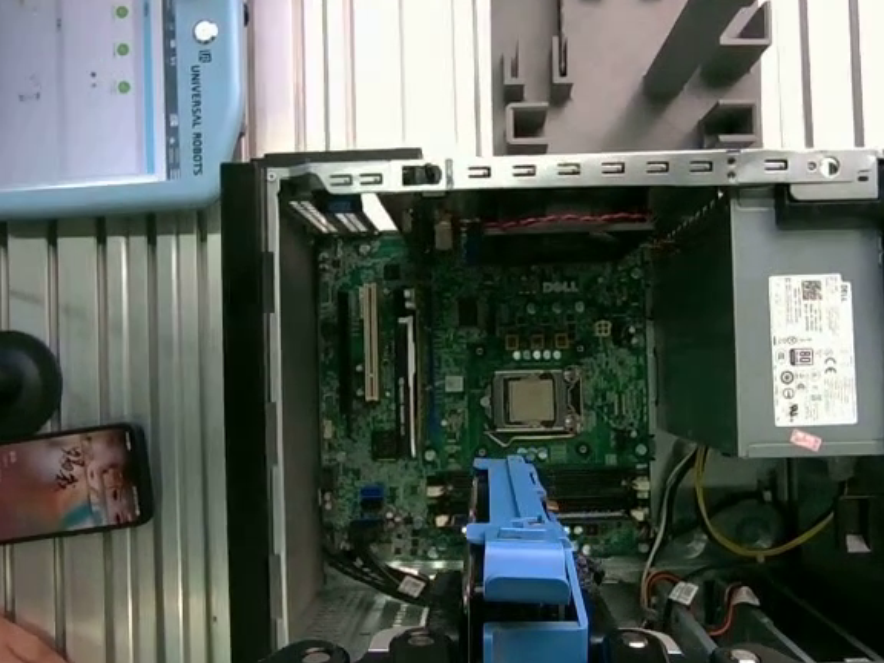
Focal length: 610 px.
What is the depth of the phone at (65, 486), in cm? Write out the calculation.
Actual span ≈ 7.7 cm
Opposite edges: (58, 433), (72, 533)
Span in pixels = √((72 - 58)² + (533 - 433)²) = 101 px
Depth = focal length · actual span / span in pixels = 610 · 7.7 / 101 = 46.5 cm
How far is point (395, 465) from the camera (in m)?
0.45
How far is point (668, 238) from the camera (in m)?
0.42
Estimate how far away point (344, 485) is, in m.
0.45
